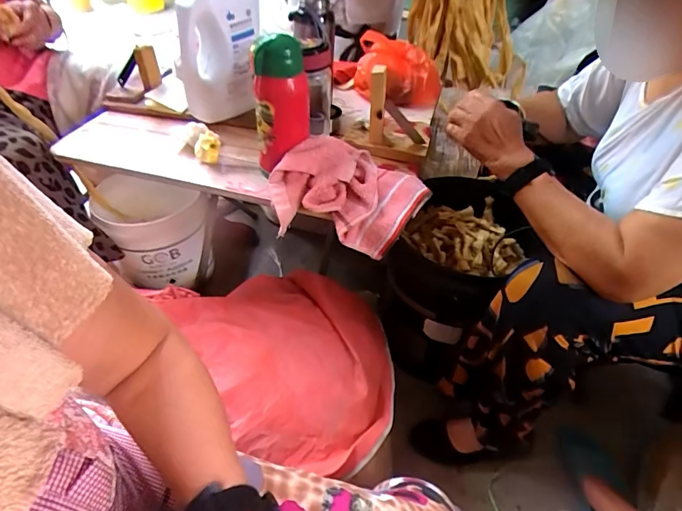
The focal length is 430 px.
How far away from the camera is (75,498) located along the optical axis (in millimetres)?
232

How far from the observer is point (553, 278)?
585 millimetres

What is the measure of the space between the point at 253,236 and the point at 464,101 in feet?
2.67

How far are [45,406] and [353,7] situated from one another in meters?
1.11

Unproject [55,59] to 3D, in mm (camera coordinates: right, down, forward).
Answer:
(-681, -467, 1027)

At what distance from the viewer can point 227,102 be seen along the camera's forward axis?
798mm

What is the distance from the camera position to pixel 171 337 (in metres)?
0.36

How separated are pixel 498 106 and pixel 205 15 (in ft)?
1.63

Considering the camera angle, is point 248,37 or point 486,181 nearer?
point 248,37

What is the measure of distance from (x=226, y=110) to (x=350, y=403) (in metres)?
0.57

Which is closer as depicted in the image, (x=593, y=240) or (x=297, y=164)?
(x=593, y=240)

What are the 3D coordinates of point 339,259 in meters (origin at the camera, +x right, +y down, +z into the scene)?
(-0.004, 0.012, 1.188)

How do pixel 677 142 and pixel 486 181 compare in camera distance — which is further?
pixel 486 181

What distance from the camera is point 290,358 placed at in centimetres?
72.6

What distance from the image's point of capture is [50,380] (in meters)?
0.21

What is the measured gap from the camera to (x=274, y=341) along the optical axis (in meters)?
0.74

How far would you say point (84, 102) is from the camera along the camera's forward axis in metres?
1.05

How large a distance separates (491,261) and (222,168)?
51.9 centimetres

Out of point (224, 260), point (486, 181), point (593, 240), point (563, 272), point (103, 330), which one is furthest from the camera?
point (224, 260)

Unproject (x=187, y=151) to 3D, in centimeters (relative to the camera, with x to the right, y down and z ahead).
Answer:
(-27.2, -18.4, 76.2)

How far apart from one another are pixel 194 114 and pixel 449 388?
72.6 centimetres

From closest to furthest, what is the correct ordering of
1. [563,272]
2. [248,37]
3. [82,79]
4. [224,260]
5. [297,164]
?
[563,272] < [297,164] < [248,37] < [82,79] < [224,260]

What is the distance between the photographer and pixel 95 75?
1.06 meters
